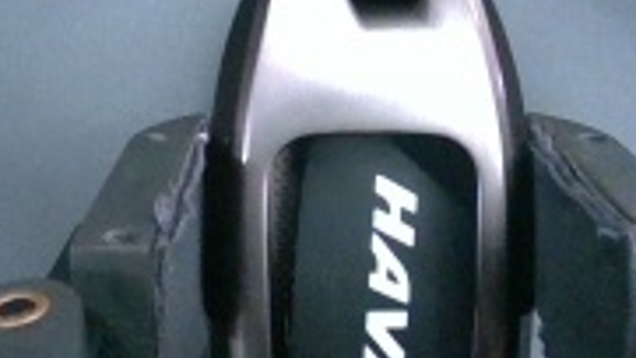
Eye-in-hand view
closest between the surface at x=627, y=247 and the surface at x=539, y=40 - the surface at x=627, y=247
the surface at x=258, y=272 range from camera - 8.5 cm
depth of the dark metal key fob near x=367, y=240 - 8.5 cm
farther of the surface at x=131, y=33 and the surface at x=479, y=68 - the surface at x=131, y=33
viewer distance to the surface at x=314, y=47 - 8.9 cm
depth of the surface at x=318, y=64 - 8.9 cm
